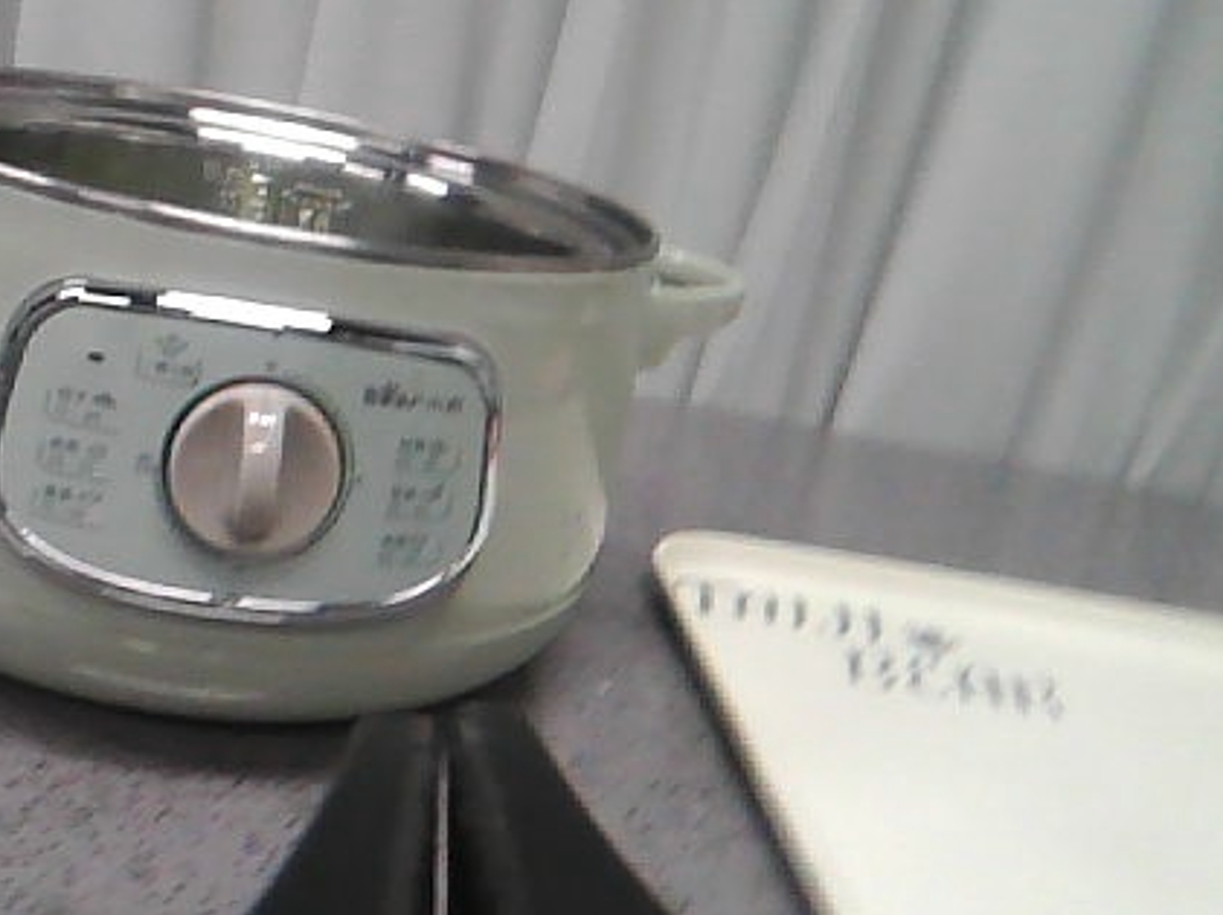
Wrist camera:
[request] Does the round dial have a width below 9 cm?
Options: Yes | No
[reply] Yes
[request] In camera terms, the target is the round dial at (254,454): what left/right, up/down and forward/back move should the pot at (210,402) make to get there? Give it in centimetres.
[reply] 1.0 cm to the right, 1.1 cm down and 0.4 cm back
